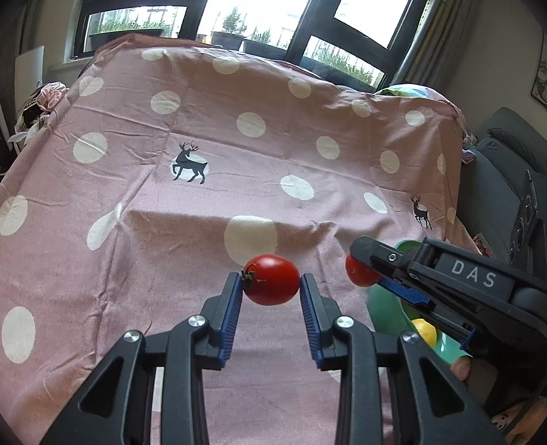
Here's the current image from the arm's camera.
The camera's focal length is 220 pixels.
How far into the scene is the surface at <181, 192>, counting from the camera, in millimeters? 287 millimeters
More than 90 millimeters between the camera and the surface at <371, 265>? Yep
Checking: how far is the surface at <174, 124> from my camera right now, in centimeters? 36.8 centimeters
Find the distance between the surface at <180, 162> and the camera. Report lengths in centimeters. 33.4 centimeters
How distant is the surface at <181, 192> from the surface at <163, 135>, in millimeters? 151 millimeters
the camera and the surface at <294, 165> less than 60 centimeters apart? Yep
